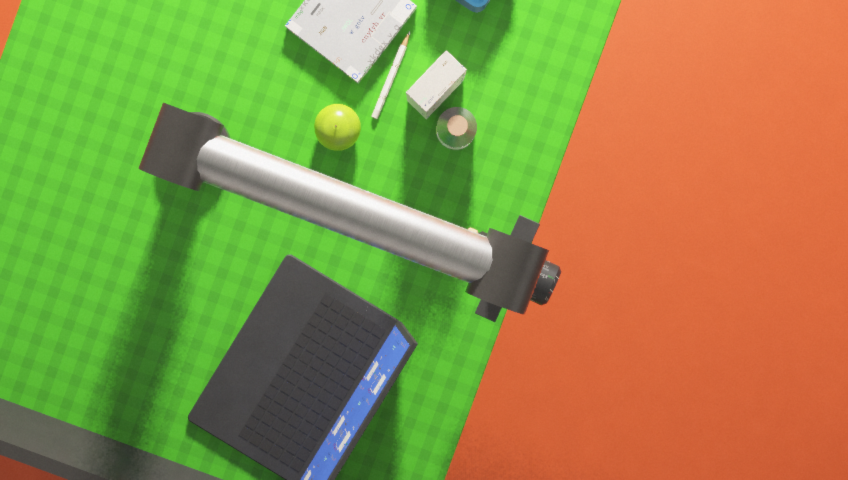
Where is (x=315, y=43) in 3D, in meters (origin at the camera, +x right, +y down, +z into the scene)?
(-0.169, -0.307, 2.206)

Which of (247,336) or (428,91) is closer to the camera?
(428,91)

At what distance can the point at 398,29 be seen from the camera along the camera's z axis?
7.239 feet

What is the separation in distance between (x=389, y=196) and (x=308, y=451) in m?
0.422

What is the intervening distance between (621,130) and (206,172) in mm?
1458

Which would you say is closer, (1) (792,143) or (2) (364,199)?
(2) (364,199)

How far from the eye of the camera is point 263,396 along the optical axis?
87.81 inches

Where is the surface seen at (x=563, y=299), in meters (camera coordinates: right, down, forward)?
(0.299, 0.128, 3.032)

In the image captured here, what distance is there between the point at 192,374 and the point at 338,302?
10.23 inches

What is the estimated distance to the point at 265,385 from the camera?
2.231 m

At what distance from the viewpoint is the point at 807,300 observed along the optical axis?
303.1 cm

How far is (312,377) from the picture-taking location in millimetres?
2230

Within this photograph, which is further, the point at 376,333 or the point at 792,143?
the point at 792,143

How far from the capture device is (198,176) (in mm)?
1753

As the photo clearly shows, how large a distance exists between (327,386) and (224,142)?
1.961 ft

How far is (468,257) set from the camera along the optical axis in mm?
1773

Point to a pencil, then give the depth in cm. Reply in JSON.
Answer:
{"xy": [390, 78], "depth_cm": 222.2}

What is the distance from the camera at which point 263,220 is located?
7.340ft

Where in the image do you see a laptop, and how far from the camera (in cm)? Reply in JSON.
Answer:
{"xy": [303, 375], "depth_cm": 223.0}
